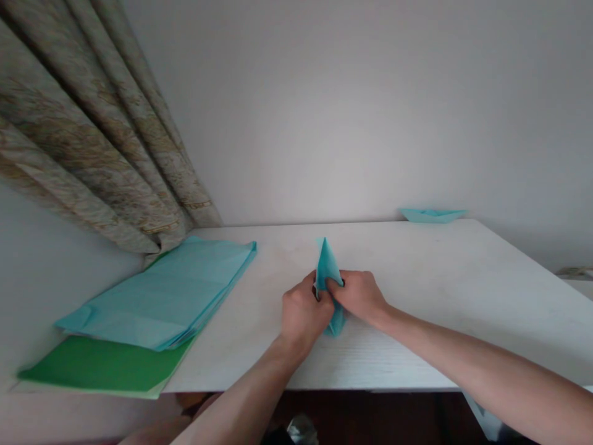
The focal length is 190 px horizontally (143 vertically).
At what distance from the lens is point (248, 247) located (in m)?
0.527

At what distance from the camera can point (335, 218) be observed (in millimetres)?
590

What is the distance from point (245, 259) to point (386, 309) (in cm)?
33.9

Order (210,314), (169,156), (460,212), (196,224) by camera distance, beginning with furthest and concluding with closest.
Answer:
(196,224), (460,212), (169,156), (210,314)

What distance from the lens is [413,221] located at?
0.548 meters

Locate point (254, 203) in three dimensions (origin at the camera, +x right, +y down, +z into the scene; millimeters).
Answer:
(-132, -82, 660)

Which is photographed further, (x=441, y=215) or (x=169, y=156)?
(x=441, y=215)

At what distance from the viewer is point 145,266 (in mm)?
513

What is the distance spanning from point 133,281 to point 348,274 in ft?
1.508

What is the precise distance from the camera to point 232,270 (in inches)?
18.19

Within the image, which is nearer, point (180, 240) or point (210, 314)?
point (210, 314)

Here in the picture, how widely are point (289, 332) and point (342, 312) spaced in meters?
0.090

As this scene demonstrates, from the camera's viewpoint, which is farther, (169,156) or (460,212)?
(460,212)

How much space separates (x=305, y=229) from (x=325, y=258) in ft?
0.881

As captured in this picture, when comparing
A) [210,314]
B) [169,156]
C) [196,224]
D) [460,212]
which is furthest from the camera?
[196,224]

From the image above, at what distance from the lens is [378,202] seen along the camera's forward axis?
56.3 centimetres

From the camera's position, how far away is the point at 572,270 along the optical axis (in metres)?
0.771

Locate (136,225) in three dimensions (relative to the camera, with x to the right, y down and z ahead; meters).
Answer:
(-0.318, 0.007, 0.440)

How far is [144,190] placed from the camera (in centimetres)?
38.6

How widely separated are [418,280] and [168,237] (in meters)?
0.582

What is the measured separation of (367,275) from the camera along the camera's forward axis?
30.8cm

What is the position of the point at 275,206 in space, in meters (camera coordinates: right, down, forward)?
(-0.064, -0.067, 0.633)

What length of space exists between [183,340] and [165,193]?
35.0 centimetres
